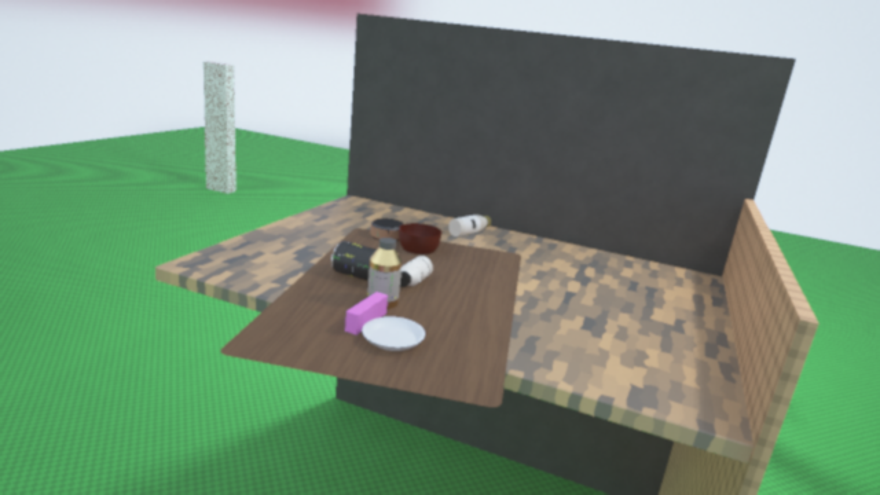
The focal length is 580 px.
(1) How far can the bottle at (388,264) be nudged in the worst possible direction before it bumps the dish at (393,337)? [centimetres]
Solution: 6.1
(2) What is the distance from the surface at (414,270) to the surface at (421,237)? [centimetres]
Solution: 18.3
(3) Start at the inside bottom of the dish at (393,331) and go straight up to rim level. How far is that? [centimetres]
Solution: 1.2
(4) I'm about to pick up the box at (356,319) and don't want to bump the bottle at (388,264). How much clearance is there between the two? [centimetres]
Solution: 1.0
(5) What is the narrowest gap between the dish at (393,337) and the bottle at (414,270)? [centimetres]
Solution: 14.3
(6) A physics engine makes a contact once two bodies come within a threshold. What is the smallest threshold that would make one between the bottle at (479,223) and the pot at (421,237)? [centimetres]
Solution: 9.9
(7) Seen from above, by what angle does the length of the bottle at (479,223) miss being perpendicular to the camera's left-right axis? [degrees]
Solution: 43
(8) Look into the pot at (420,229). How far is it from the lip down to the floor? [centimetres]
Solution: 4.5
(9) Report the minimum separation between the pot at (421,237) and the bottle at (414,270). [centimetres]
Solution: 10.8
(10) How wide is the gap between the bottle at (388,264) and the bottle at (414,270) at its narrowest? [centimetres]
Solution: 4.0
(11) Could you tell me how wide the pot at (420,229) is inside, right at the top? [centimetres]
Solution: 9.8
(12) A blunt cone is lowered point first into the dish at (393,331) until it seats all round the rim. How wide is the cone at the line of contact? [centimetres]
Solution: 9.6
